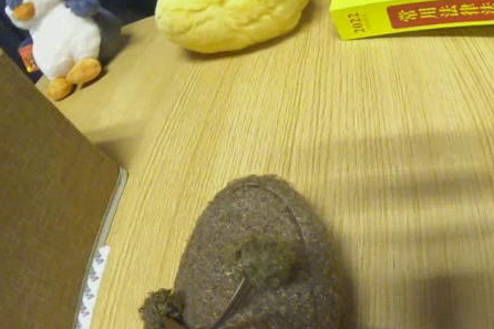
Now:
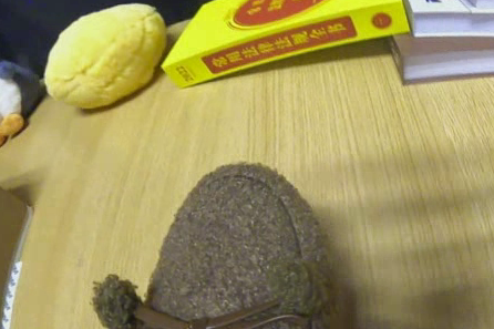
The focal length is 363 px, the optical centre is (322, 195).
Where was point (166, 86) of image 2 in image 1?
[321, 36]
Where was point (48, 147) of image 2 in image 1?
[143, 98]
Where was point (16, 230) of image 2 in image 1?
[102, 202]
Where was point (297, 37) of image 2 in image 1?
out of view
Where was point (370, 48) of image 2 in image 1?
out of view
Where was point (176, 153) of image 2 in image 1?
[369, 112]
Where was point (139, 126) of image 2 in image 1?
[295, 78]
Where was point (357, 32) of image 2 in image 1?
out of view
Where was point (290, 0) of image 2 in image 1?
out of view
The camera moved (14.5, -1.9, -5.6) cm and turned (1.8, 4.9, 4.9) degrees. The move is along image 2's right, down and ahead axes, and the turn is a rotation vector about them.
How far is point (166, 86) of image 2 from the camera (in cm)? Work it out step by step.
Same point in image 1: (321, 36)
Lens distortion: too large to triangulate
Depth by eye ~ 39.4 cm
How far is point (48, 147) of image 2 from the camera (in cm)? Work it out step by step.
Same point in image 1: (143, 98)
Lens distortion: too large to triangulate
Depth by eye ~ 40.2 cm
